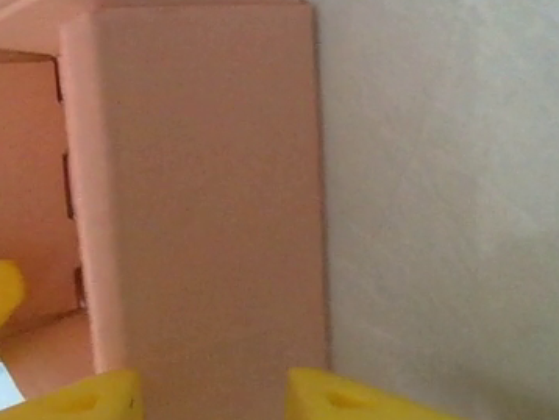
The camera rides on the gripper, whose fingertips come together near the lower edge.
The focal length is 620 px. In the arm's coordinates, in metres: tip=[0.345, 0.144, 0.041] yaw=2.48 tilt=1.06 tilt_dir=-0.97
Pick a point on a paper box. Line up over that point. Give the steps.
Paper box: pixel (138, 128)
Spot straight below the gripper: (360, 350)
Error right in the image ~ -0.011 m
Error up in the image ~ 0.041 m
Image right, in the arm's axes = (cos(yaw), sin(yaw)) = (cos(2.48), sin(2.48)) = (-0.789, 0.614)
Image up, in the arm's axes = (-sin(yaw), cos(yaw)) = (-0.614, -0.789)
Move = error right * image right + error up * image up = -0.011 * (-0.789, 0.614) + 0.041 * (-0.614, -0.789) = (-0.016, -0.039) m
Target = tip + move = (0.345, 0.144) + (-0.016, -0.039) = (0.329, 0.105) m
Distance to move = sqrt((-0.016)**2 + (-0.039)**2) = 0.042 m
Lined up to begin with (within 0.02 m)? 0.042 >= 0.02, so no
